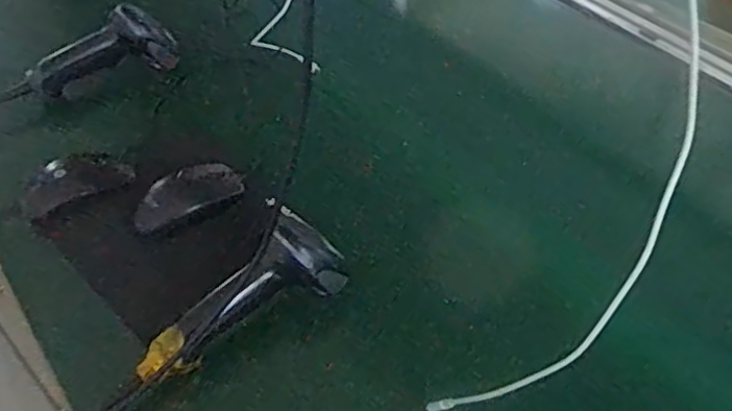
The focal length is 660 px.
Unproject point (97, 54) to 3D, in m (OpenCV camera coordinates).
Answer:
(-0.317, -0.178, 0.785)

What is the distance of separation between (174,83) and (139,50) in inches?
2.17

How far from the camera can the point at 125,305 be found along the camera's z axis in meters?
0.643

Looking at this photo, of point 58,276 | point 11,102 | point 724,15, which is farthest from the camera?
point 724,15

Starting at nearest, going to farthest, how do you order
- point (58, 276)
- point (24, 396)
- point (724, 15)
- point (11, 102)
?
point (58, 276) → point (11, 102) → point (724, 15) → point (24, 396)

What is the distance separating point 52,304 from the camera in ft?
2.018

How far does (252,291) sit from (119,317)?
0.561 ft

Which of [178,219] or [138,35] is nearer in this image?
[178,219]

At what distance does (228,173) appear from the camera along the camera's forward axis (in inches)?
26.55

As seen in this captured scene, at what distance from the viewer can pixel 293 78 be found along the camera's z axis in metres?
0.797

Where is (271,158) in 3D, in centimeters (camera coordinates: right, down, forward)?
(-9.7, -4.9, 68.0)

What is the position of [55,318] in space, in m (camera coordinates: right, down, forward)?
(-0.287, 0.105, 0.615)

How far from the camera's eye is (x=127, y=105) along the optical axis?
798mm

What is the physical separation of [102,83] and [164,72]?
0.073 metres

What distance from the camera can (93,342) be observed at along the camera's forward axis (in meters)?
0.633

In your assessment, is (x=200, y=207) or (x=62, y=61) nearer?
(x=200, y=207)

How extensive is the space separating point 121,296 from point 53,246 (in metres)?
0.079

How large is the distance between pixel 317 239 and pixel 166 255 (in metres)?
0.175

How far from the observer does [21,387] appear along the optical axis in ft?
4.248

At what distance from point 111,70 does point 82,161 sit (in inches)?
6.45

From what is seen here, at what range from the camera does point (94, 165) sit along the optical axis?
67.8cm

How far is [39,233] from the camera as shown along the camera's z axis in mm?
640

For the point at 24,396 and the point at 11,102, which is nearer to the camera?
the point at 11,102
